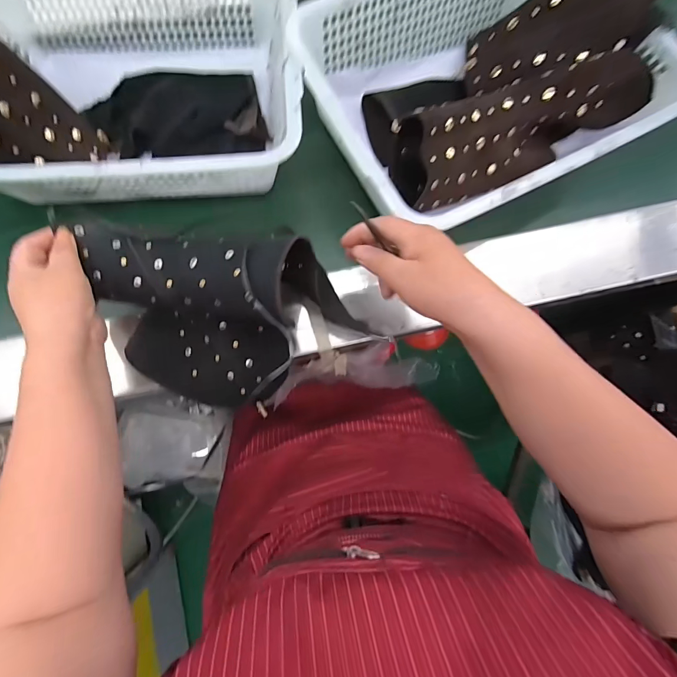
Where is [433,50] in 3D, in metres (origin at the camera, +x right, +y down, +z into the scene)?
(0.131, -0.406, 0.499)

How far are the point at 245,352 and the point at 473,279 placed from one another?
0.763 feet

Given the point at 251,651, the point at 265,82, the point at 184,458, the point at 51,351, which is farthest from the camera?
the point at 184,458

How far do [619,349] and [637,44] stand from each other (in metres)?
0.394

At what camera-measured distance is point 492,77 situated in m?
0.462

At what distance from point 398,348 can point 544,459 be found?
11.26 inches

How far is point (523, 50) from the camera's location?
44.7cm

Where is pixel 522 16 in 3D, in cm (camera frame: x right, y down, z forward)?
(22.3, -39.7, 44.2)

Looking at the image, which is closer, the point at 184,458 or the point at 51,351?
the point at 51,351

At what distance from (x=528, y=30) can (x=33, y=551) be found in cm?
70.3

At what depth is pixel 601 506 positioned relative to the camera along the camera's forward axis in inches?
11.12

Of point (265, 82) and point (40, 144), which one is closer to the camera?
point (40, 144)

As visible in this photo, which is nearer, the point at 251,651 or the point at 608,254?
the point at 251,651

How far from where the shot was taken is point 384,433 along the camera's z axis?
0.517 m

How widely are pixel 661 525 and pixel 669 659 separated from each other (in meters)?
0.095

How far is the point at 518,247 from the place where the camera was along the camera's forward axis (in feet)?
1.568

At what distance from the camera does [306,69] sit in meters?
0.365

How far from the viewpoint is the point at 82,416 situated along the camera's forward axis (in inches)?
10.41

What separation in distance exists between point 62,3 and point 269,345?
513 mm

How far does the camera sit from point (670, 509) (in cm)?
26.4

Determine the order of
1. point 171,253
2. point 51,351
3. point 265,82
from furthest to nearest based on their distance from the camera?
point 265,82
point 171,253
point 51,351

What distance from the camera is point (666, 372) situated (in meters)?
0.522

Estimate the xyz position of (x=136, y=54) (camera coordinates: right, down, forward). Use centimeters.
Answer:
(-28.7, -40.2, 46.8)
